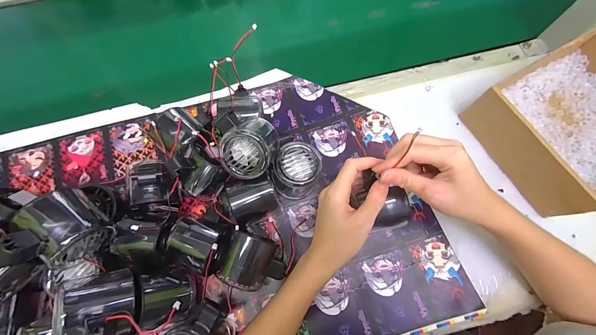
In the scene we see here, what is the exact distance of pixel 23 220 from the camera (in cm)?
22.6

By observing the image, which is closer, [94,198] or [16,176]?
[94,198]

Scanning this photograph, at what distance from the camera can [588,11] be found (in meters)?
0.349

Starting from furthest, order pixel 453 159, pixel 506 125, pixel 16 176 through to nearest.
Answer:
pixel 16 176 > pixel 506 125 > pixel 453 159

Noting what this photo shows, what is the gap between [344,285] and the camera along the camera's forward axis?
30.9cm

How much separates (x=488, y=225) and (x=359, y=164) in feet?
0.427

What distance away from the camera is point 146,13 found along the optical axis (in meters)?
0.684

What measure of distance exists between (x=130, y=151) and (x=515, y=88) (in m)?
0.540

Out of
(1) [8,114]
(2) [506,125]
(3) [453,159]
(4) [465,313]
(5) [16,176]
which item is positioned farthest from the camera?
(1) [8,114]

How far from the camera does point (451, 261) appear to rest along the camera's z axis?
30.1 centimetres

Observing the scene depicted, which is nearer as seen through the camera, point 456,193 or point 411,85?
point 456,193

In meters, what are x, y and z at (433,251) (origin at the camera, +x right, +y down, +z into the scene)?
(0.161, 0.100, 0.309)

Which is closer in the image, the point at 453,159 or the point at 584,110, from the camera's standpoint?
the point at 453,159

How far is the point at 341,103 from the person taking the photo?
0.376 m

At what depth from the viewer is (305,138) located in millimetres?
366

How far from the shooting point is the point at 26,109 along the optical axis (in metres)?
0.599

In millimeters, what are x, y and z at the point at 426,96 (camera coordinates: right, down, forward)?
(189, -105, 384)

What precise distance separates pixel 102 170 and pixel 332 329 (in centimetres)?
35.5

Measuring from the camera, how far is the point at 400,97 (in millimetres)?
392

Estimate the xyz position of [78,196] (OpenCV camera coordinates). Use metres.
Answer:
(-0.217, 0.029, 0.257)

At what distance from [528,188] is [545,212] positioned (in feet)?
0.108

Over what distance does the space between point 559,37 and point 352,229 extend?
0.445m

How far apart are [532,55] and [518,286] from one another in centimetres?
34.8
